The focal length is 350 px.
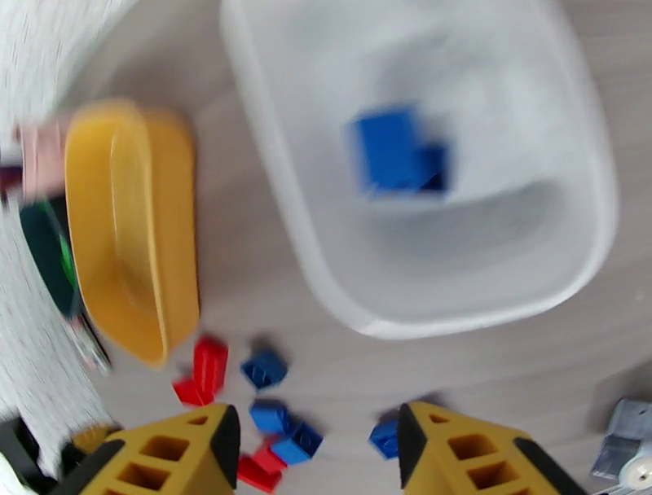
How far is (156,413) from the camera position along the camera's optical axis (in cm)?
46.8

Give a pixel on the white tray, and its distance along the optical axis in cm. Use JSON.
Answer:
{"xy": [456, 326], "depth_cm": 15.7}

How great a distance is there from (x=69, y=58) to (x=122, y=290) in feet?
1.152

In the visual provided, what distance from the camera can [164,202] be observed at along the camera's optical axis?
0.792ft

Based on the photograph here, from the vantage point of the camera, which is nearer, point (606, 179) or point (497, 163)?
point (606, 179)

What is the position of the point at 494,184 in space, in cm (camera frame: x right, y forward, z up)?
(10.4, 18.7, 4.1)

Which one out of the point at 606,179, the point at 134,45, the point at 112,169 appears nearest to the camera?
the point at 606,179

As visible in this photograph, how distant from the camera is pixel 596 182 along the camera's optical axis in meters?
0.121

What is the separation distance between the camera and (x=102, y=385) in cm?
55.6

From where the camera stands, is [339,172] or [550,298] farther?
[339,172]

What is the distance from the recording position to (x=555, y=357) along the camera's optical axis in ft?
0.658

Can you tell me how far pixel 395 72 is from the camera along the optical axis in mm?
190

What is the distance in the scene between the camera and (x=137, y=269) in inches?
13.80

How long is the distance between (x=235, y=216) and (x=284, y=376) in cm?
14.7

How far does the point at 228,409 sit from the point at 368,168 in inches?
4.89

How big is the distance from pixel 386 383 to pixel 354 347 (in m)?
0.043

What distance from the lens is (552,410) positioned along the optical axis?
210 mm

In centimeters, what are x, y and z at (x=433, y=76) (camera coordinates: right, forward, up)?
(6.8, 18.1, 10.7)
